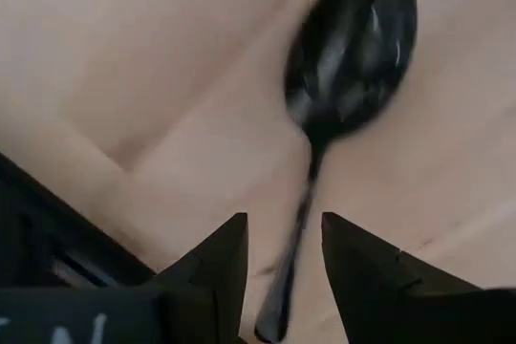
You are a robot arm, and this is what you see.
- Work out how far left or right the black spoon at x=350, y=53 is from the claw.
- My estimate is 26 millimeters to the right.
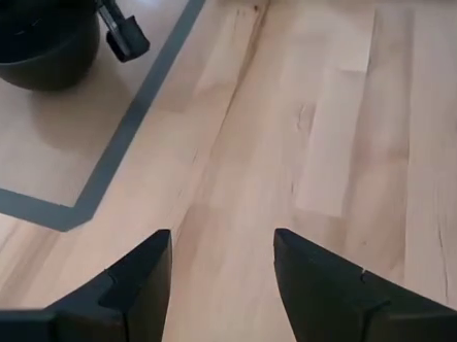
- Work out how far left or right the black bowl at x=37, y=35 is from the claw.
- My estimate is 215 millimeters to the left.
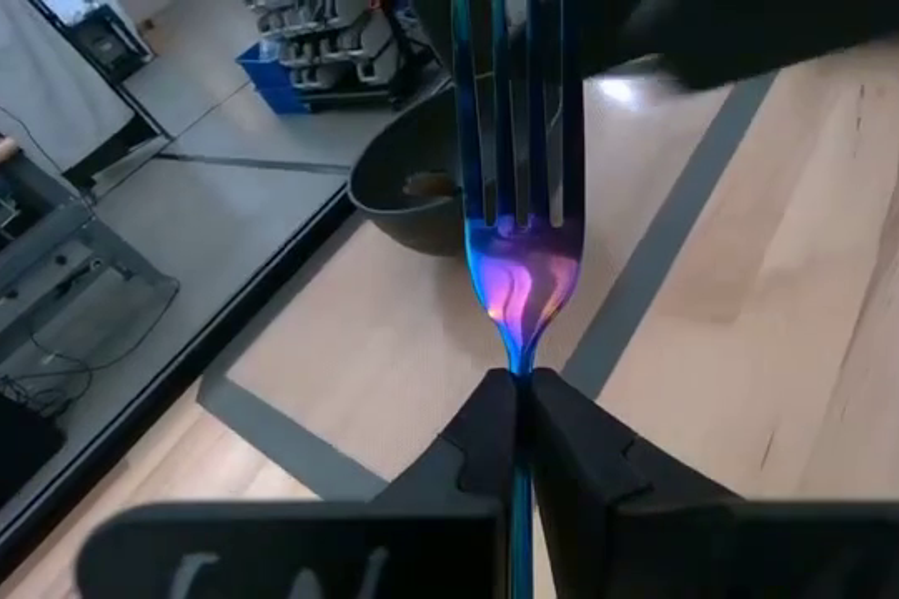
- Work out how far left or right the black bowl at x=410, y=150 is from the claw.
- My estimate is 60 millimeters to the left.
